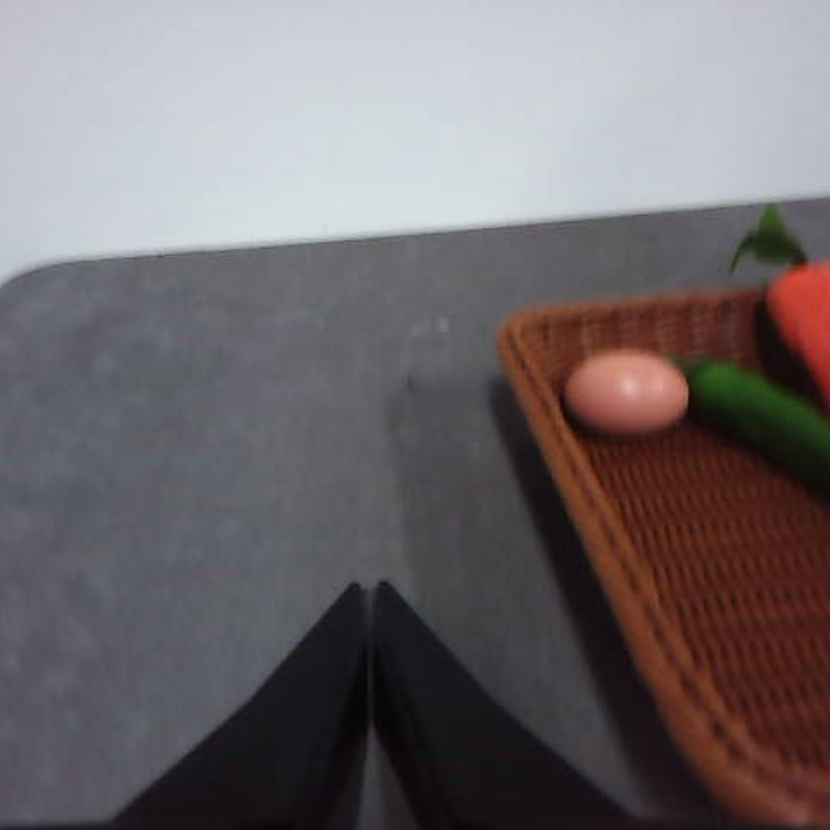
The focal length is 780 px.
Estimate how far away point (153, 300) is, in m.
0.65
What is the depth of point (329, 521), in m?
0.39
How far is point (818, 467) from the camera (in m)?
0.35
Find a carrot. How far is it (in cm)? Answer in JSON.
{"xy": [813, 301], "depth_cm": 38.8}
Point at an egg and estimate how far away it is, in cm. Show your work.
Pixel: (625, 393)
Opposite edges: (566, 393), (687, 393)
Apparent size = 687 − 566 = 121 px
Real size ≈ 5.8 cm
Distance = focal length × real size / apparent size = 780 × 5.8 / 121 = 37.4 cm
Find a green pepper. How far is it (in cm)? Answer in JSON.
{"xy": [735, 402], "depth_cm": 38.1}
